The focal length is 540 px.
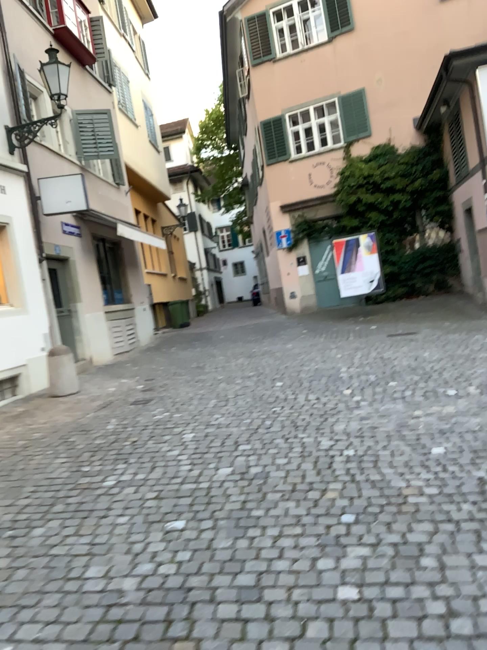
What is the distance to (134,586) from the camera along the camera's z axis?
2.42 meters

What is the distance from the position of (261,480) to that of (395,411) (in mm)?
1738

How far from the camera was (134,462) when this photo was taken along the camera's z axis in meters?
4.04

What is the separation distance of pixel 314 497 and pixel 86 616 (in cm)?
140

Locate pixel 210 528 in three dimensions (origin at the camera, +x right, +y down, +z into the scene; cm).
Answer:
(-17, 112, 289)

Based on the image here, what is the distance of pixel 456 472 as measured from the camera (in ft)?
10.8

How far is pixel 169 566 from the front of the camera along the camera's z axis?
255cm

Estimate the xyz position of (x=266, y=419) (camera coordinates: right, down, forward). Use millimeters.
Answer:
(213, 894, 4793)

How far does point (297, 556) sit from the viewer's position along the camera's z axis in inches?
99.3

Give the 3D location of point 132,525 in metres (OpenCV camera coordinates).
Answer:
(-0.62, 1.16, 3.02)

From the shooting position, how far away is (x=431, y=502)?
2.93 m

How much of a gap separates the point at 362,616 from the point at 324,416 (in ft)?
8.77

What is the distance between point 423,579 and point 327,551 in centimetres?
46

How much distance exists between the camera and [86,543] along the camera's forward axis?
2863 millimetres

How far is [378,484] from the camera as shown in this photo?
10.6 ft

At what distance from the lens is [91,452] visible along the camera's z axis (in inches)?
172
